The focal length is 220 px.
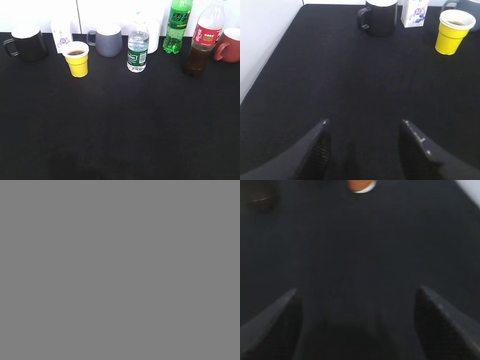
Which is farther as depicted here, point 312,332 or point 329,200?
point 329,200

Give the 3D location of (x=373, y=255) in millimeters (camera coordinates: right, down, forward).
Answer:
(20, -22, 337)

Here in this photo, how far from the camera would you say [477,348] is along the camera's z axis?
0.215 ft

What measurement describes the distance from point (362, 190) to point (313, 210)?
0.10 m

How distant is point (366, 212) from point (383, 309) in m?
0.18

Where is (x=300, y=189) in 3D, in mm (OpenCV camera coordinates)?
(-119, -163, 434)

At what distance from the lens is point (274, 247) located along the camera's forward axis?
0.36 metres

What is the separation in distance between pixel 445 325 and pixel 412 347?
0.20m

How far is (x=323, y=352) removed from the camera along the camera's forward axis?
10.55 inches

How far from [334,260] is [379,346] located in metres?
0.14

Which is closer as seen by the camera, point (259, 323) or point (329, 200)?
point (259, 323)

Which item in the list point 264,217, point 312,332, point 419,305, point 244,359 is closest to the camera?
point 244,359

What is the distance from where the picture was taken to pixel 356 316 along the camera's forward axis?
288mm

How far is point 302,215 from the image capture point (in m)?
0.39

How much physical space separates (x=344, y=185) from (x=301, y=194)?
0.09 meters

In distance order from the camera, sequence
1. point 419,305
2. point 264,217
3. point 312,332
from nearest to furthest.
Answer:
point 419,305
point 312,332
point 264,217

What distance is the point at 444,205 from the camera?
0.39 metres

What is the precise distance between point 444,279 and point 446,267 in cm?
2.0

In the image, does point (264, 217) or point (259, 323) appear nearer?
point (259, 323)

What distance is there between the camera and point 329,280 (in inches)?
12.52

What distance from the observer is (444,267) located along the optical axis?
31.9 cm

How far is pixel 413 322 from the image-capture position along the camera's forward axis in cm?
28.0

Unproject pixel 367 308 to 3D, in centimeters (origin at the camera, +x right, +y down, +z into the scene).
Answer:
(1.0, 5.2, 29.3)
